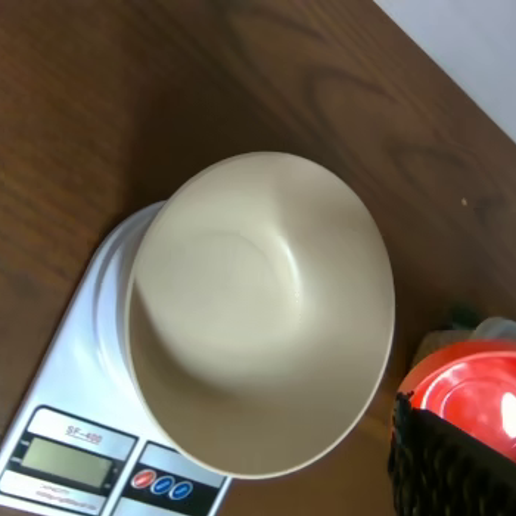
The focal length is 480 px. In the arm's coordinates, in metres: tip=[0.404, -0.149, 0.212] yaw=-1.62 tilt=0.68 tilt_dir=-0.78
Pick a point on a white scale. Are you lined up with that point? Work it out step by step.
White scale: at (90, 471)
Where the gripper would land if lowered straight down: (21, 329)
Gap right in the image ≈ 0.039 m
Gap up in the image ≈ -0.085 m
Image right, in the arm's axes = (cos(yaw), sin(yaw)) = (cos(-1.62), sin(-1.62)) = (-0.049, -0.999)
Image up, in the arm's axes = (-sin(yaw), cos(yaw)) = (0.999, -0.049)
Move = gap right · image right + gap up · image up = 0.039 · (-0.049, -0.999) + (-0.085) · (0.999, -0.049) = (-0.087, -0.035) m
Target = tip + move = (0.404, -0.149) + (-0.087, -0.035) = (0.317, -0.184) m
Length of the move = √((-0.087)² + (-0.035)²) = 0.094 m
Lined up (within 0.02 m)? 0.094 ≥ 0.02, so no
